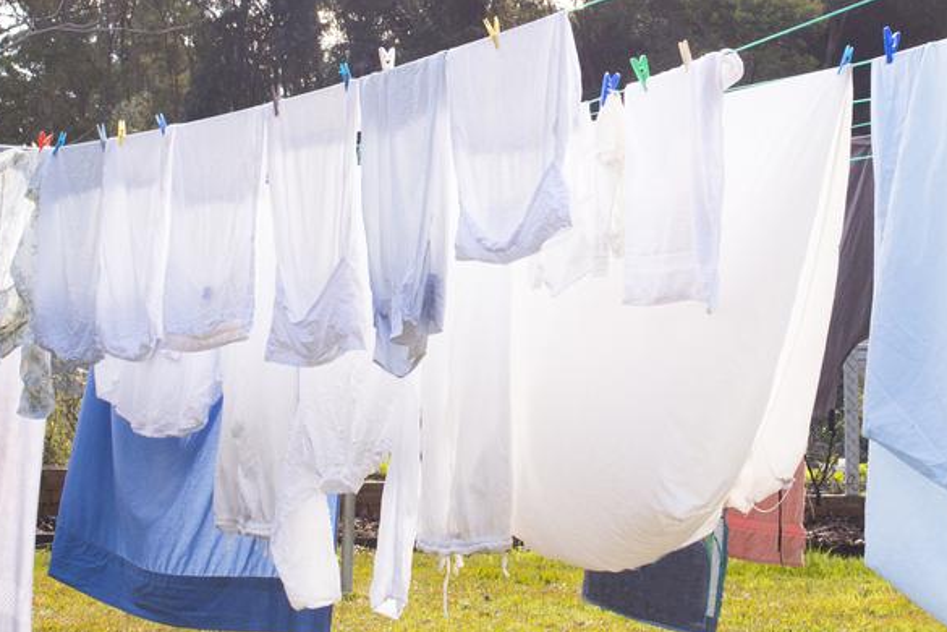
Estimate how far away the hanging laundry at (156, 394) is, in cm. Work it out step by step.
Endpoints: (94, 388), (220, 388)
True span ~ 36.5 cm
Span in the image = 220 - 94 = 126 px
Focal length ~ 1670 px
Depth = focal length * true span / span in the image = 1670 * 36.5 / 126 = 483.8 cm
